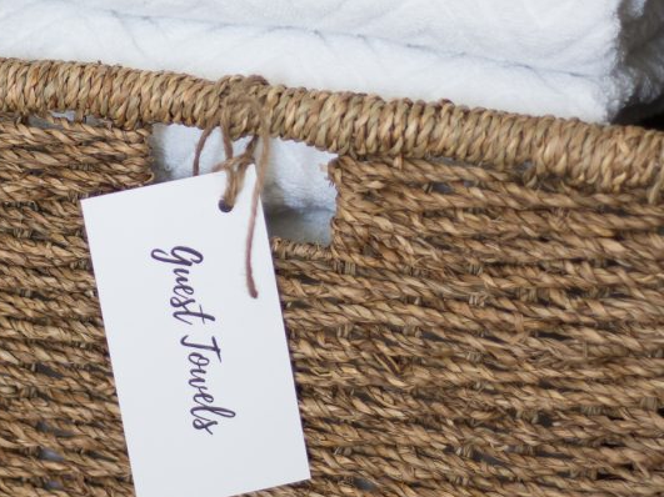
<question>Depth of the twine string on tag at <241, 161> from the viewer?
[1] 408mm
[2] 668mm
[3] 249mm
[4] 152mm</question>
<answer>[2]</answer>
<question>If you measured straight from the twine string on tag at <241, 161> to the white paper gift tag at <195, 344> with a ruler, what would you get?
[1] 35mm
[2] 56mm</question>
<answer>[2]</answer>
